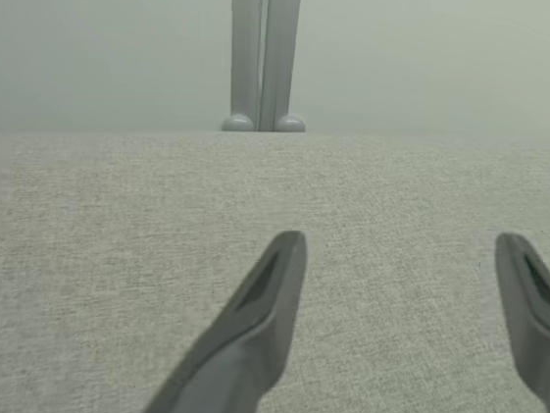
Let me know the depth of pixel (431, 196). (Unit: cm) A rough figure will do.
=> 29
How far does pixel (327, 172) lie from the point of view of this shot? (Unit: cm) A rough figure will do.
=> 30
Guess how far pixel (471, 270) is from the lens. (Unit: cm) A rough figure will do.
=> 23
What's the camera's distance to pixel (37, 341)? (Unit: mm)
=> 187
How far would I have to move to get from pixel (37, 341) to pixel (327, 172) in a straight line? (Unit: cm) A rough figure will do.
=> 18
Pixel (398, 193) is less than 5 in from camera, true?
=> no
